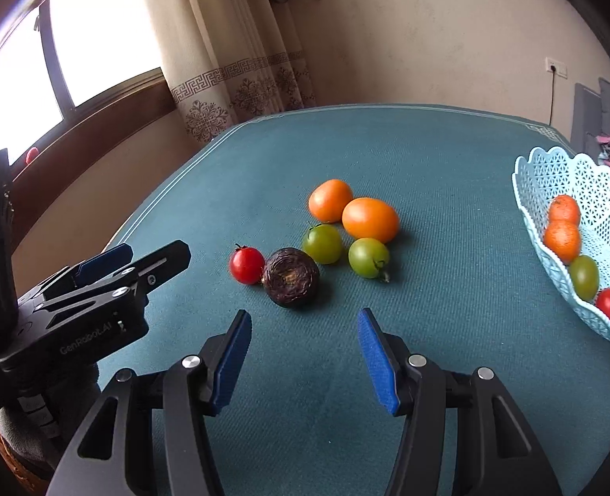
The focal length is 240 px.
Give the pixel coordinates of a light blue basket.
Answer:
(543, 177)

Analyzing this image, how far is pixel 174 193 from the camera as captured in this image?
0.359 meters

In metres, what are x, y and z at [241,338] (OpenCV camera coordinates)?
(-0.028, 0.039, 0.097)

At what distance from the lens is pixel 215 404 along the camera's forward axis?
59 millimetres

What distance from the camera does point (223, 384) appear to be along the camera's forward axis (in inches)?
2.73

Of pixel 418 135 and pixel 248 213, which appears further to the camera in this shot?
pixel 418 135

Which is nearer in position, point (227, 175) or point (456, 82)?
point (227, 175)

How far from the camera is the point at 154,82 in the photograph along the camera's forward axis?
1.597 ft

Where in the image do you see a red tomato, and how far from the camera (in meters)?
(246, 264), 0.183 meters

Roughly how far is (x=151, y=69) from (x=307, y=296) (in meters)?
0.901

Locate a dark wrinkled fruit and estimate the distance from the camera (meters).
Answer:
[290,276], 0.162 meters

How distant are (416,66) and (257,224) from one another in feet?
4.440

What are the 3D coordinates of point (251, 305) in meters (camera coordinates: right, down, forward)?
(-0.041, 0.044, 0.181)

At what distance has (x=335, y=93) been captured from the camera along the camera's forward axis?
123.5 centimetres

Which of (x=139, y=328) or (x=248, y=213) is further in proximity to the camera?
(x=248, y=213)

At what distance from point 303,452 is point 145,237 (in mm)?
328

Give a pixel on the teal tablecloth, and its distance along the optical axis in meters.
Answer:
(444, 346), 0.121 meters

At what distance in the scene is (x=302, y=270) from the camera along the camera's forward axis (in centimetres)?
16.2

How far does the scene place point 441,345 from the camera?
0.122 metres

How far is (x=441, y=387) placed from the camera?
0.058 metres

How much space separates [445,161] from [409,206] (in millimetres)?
106
